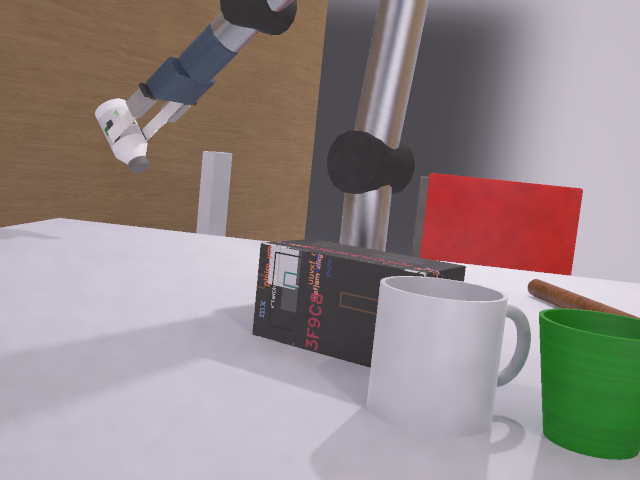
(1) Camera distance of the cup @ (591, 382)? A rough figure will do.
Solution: 18 inches
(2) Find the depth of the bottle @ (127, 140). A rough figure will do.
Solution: 44 inches
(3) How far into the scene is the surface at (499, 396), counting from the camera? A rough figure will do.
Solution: 22 inches
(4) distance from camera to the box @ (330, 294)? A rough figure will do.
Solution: 25 inches
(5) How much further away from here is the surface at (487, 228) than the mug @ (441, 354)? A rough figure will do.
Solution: 64 inches
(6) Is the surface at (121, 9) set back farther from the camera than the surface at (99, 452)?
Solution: yes
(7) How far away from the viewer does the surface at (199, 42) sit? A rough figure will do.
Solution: 41 inches
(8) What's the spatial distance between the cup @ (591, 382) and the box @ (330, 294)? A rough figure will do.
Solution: 9 inches
